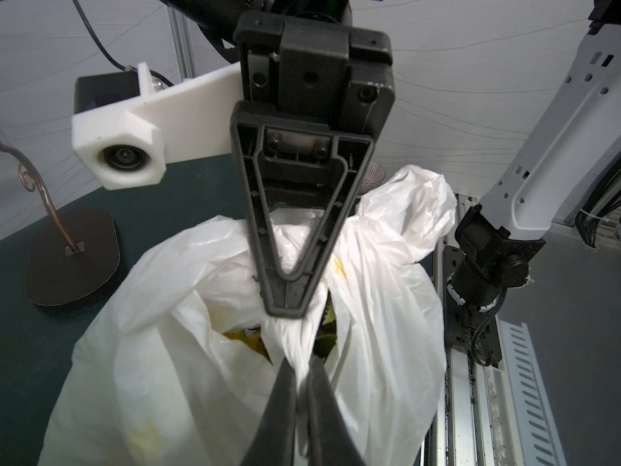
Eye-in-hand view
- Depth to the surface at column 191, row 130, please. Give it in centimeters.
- 12.7 cm.
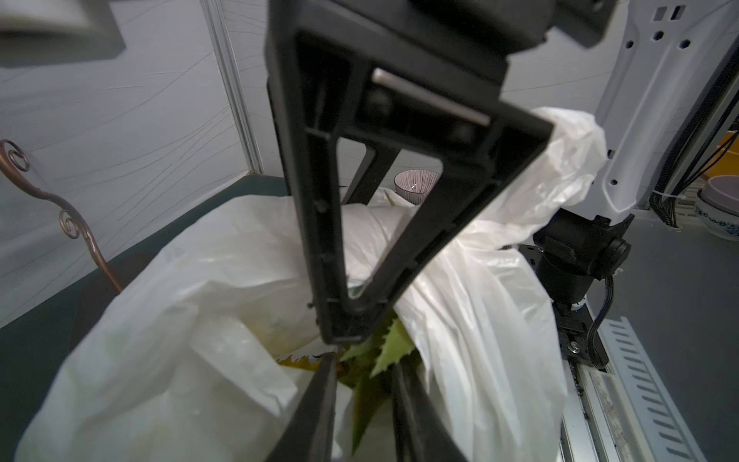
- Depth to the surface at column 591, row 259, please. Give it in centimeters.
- 28.9 cm.
